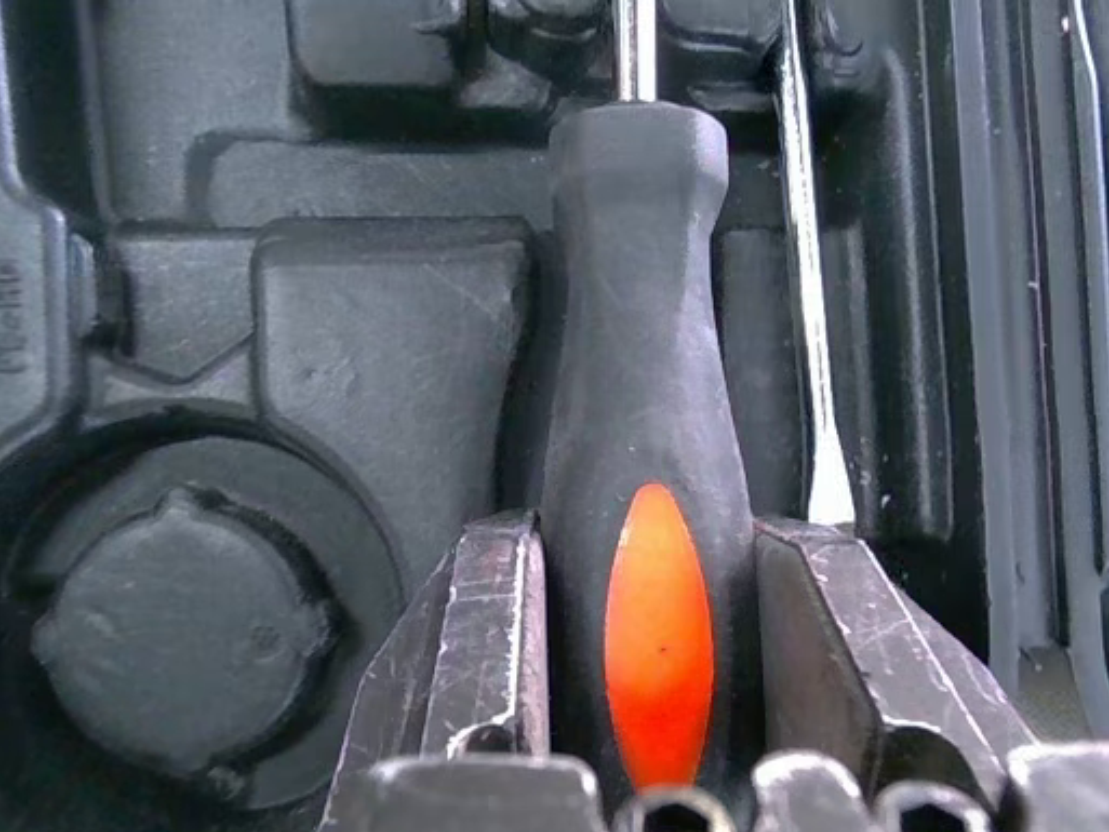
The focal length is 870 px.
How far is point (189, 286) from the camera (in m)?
0.106
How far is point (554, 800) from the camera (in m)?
0.049
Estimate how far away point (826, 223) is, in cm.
11.8
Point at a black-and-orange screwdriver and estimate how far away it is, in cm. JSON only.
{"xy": [645, 539], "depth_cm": 8.3}
